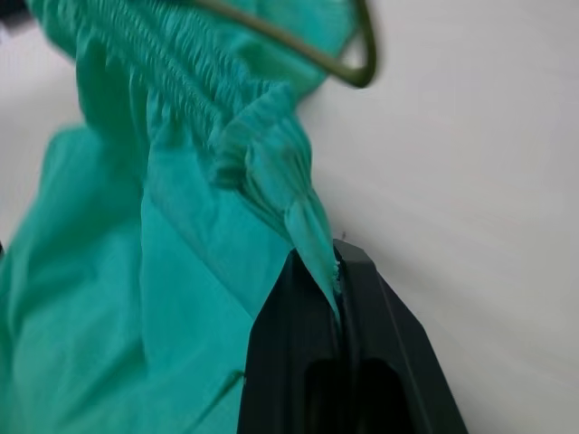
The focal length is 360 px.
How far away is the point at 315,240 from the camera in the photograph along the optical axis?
0.240 feet

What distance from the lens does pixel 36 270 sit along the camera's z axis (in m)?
0.176

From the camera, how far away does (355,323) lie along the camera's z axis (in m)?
0.062

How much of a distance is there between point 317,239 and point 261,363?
2.6 cm

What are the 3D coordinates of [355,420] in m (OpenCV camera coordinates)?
(0.012, 0.035, 0.060)

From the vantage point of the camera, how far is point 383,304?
0.215 ft

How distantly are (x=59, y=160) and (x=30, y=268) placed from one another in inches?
2.37

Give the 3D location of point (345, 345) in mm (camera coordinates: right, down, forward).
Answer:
(11, 23, 63)

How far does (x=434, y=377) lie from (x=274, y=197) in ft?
0.144

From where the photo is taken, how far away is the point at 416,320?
0.065 m

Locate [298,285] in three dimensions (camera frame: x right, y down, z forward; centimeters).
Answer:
(0.3, 1.3, 6.8)

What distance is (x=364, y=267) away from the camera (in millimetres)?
71

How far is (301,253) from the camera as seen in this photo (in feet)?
0.237

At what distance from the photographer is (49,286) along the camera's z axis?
174mm

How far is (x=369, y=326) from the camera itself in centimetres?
6.2
